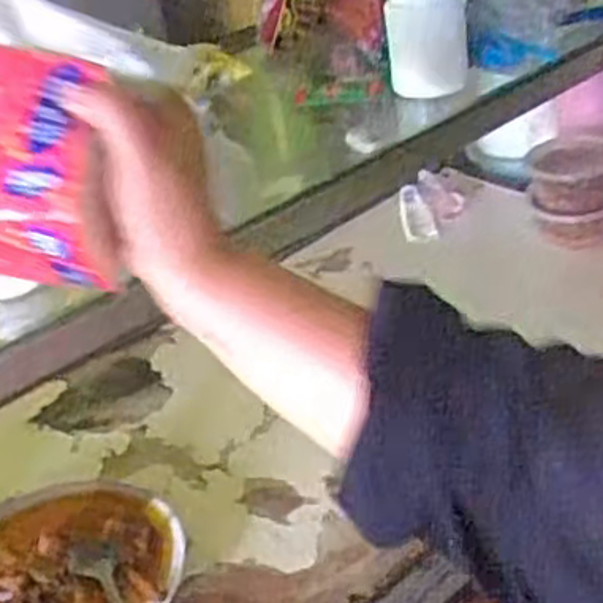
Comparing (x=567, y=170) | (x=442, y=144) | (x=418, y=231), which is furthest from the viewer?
(x=418, y=231)

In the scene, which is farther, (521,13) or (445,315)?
(521,13)

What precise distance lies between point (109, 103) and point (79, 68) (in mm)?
22

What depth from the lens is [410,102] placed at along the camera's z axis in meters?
0.797

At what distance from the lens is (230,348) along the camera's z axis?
471 mm

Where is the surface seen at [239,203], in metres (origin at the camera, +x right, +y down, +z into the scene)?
(-0.081, -0.129, 1.279)

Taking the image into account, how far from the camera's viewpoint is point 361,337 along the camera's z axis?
1.504 feet

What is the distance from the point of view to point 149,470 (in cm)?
84.4

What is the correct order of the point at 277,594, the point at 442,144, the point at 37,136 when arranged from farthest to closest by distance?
the point at 442,144 → the point at 277,594 → the point at 37,136

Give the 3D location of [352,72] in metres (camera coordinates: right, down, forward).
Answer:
(0.044, -0.201, 0.849)

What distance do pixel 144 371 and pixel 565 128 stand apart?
1.829 ft

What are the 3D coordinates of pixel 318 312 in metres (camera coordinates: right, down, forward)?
(0.008, 0.005, 0.452)

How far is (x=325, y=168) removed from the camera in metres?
1.066

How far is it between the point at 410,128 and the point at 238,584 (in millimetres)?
397

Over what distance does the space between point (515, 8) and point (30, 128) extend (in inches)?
20.40

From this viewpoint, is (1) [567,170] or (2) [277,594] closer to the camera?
(2) [277,594]

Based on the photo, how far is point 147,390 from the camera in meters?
0.956

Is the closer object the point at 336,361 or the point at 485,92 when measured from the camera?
the point at 336,361

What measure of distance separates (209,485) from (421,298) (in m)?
0.394

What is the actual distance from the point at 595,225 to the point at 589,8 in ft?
0.756

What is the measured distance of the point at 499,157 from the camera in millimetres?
1172

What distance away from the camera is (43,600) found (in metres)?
0.677

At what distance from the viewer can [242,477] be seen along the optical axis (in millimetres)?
822
